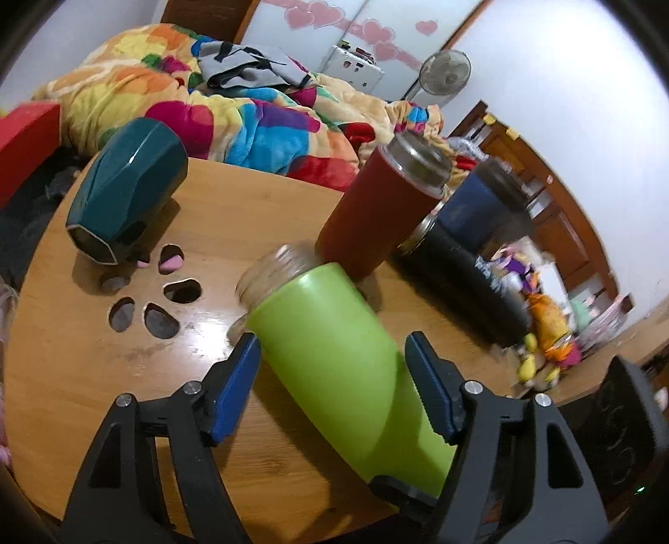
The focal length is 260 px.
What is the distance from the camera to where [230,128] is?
1.185ft

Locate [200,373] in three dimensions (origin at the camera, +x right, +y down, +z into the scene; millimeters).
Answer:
(-80, 61, 128)

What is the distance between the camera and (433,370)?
0.284 feet

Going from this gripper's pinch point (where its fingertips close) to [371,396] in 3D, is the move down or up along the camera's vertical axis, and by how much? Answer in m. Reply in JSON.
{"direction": "down", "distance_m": 0.022}

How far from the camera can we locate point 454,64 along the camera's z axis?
3.890ft

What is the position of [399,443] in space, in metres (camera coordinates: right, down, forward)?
(0.030, 0.080, 0.097)

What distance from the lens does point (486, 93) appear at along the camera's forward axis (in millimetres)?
1222

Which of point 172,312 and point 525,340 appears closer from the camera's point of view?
point 172,312

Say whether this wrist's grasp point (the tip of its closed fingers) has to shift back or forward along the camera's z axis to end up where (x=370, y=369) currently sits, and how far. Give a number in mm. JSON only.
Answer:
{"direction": "back", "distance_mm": 20}

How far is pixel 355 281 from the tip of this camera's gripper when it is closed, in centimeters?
10.8

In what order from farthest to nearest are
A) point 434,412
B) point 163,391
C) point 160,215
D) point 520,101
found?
point 520,101, point 160,215, point 163,391, point 434,412

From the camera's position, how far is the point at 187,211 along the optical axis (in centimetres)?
18.7

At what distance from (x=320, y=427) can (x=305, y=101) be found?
0.729 m

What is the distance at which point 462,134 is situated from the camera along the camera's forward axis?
4.599 feet

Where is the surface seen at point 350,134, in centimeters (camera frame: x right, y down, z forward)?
(3.9, -33.4, 57.2)

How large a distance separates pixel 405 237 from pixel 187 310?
0.168m

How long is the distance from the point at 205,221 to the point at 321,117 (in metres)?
0.450

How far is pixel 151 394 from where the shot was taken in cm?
10.6

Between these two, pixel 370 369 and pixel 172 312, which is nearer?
pixel 370 369

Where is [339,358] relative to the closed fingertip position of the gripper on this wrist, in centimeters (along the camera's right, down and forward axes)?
(0.2, 0.5, -1.9)

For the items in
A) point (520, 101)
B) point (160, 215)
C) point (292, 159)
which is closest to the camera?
point (160, 215)

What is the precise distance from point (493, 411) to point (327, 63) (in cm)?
184.6

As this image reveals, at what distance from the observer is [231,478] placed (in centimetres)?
10.0

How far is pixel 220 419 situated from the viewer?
0.065m

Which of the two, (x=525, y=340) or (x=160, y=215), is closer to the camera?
(x=160, y=215)

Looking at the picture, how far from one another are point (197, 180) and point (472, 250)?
0.984 ft

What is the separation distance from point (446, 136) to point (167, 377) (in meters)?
2.011
